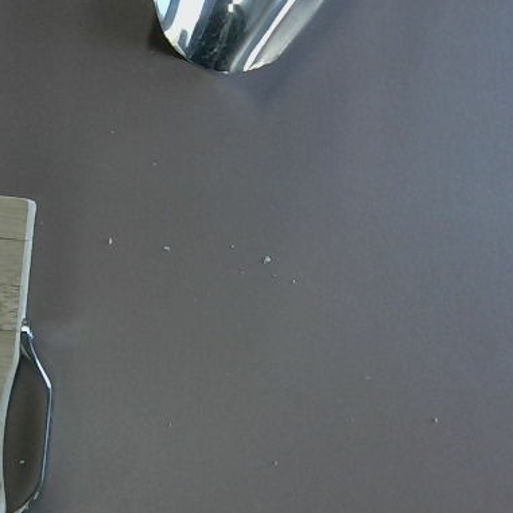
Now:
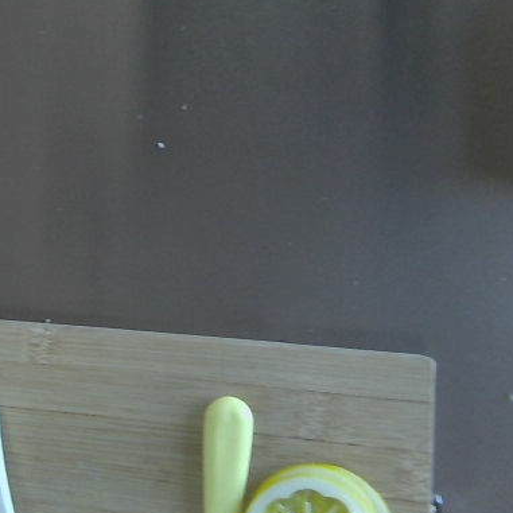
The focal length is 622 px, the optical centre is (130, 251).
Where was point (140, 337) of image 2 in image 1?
out of view
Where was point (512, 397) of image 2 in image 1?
[111, 241]
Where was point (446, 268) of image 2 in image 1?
[60, 120]
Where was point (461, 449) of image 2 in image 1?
[63, 288]
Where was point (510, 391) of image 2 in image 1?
[109, 236]
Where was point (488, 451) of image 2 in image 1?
[86, 290]
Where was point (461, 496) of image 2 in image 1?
[58, 329]
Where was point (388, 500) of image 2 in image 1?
out of view
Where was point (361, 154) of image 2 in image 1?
out of view
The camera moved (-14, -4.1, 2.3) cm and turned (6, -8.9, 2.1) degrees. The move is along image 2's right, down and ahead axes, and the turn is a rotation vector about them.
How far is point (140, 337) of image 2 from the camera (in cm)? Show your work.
In image 1: out of view, so can't triangulate
Depth by eye ≈ 30.5 cm
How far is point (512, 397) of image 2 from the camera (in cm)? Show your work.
In image 1: (111, 241)
Lens distortion: small
Corrected for the turn = (111, 241) rotated by (-6, 8.9, -2.1) degrees = (209, 305)
Disparity in x = 209 - 512 = -303 px
Pixels from centre = 209 - 130 = 79 px
Depth = (focal length · move right - pixels from centre · move ahead) / disparity = (622 · (-14) - 79 · 2.3) / (-303) = (-8708 - 181.7) / (-303) = -8889.7 / (-303) = 29.3 cm
